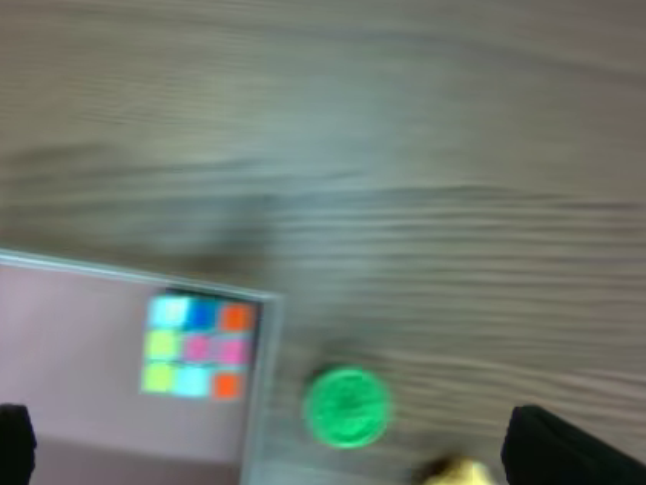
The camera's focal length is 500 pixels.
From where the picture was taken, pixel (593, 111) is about 0.37 m away.
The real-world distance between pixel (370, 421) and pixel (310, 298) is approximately 0.09 m.
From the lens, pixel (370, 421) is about 0.32 m away.
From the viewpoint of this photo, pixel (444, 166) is 0.36 m away.
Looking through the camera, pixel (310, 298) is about 0.34 m away.
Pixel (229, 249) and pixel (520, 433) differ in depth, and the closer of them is pixel (520, 433).
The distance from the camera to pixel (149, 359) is 0.27 m.
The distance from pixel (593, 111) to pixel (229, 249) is 0.27 m.
